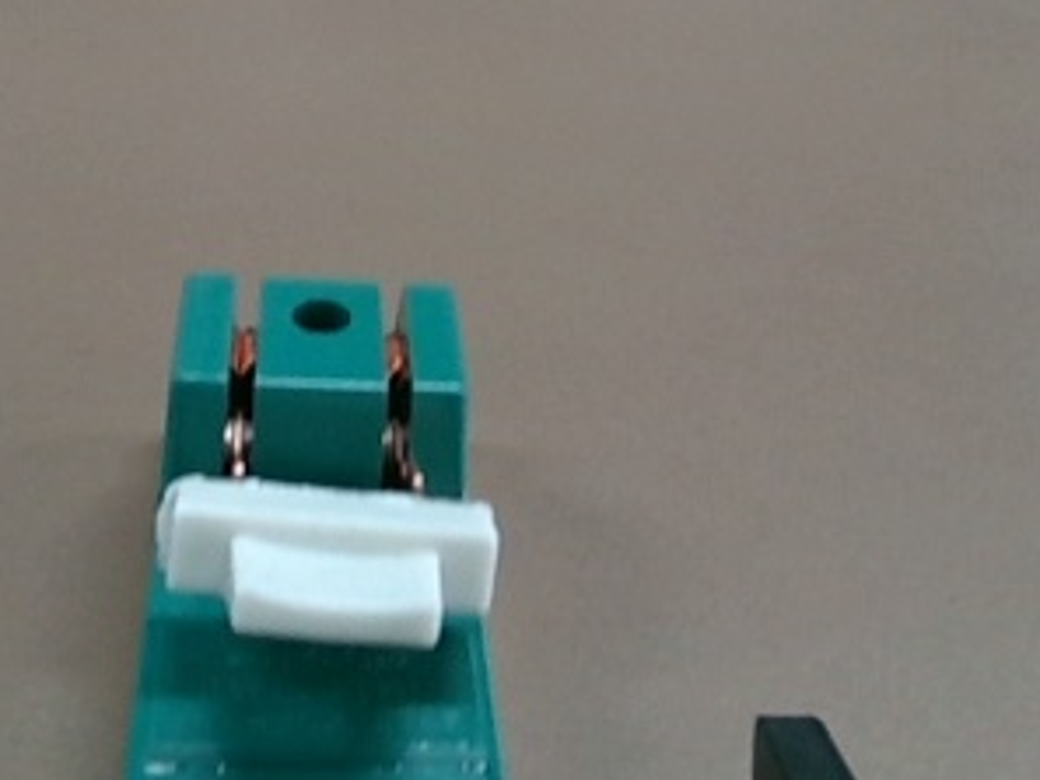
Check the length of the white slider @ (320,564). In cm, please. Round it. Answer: That's around 4 cm.
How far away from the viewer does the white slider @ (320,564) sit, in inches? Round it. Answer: It's roughly 6 in from the lens.
